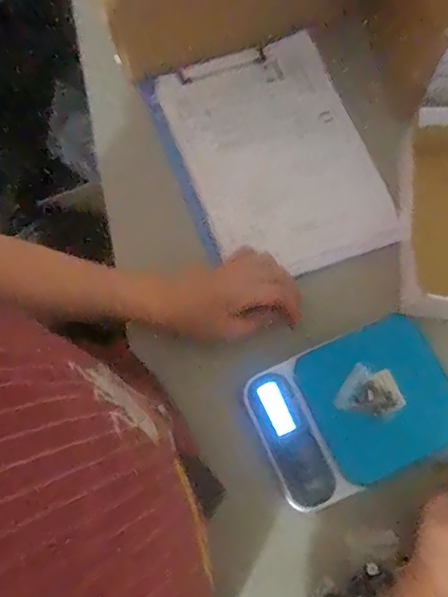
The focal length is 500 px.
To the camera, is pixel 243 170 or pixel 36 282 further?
pixel 243 170

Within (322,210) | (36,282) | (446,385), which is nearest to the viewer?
(36,282)

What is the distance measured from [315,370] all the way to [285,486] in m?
0.120

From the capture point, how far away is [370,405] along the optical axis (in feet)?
1.570

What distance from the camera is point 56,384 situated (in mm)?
252

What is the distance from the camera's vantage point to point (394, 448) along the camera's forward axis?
1.564 feet

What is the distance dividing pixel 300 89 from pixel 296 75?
2.0 cm

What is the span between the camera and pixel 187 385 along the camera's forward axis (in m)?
0.507

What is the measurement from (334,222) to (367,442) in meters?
0.248

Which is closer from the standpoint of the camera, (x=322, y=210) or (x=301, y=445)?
(x=301, y=445)

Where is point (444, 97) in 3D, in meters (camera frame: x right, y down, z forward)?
(0.257, -0.234, 0.584)

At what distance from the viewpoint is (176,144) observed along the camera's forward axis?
0.597 m

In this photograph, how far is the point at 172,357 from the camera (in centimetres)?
50.3

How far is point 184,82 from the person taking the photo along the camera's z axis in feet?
2.072

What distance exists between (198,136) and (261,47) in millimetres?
148

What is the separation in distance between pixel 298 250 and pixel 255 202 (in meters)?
0.074

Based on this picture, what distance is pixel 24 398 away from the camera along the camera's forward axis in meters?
0.223

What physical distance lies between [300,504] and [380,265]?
27.3 cm

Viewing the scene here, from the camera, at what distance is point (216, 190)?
0.581 m

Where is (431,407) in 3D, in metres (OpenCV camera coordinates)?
(0.203, 0.107, 0.478)

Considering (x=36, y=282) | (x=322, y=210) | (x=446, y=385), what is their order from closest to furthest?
(x=36, y=282) < (x=446, y=385) < (x=322, y=210)

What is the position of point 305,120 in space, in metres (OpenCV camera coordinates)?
(0.100, -0.217, 0.618)

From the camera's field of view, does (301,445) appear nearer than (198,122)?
Yes
